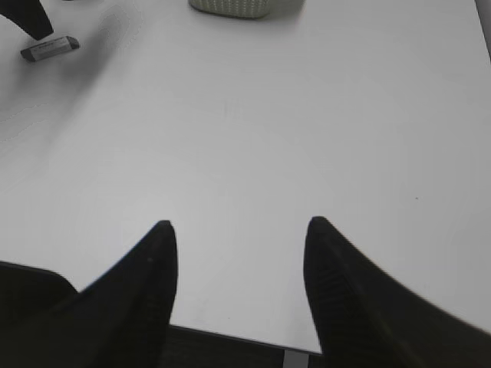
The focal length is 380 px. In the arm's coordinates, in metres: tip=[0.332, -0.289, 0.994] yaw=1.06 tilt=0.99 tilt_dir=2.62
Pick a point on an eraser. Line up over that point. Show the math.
Eraser: at (51, 47)
Going straight down, the gripper lands at: (237, 344)
Offset right in the picture ~ -0.216 m
Offset up in the picture ~ 0.320 m
Picture right, in the arm's axes = (cos(yaw), sin(yaw)) = (cos(1.06), sin(1.06)) = (0.489, 0.872)
Picture up, in the arm's axes = (-sin(yaw), cos(yaw)) = (-0.872, 0.489)
Move = offset right * picture right + offset up * picture up = -0.216 * (0.489, 0.872) + 0.320 * (-0.872, 0.489) = (-0.385, -0.032) m
Target = tip + move = (0.332, -0.289) + (-0.385, -0.032) = (-0.053, -0.321) m
Distance to move = sqrt((-0.385)**2 + (-0.032)**2) = 0.386 m
Lined up already (within 0.02 m)? 0.386 >= 0.02, so no
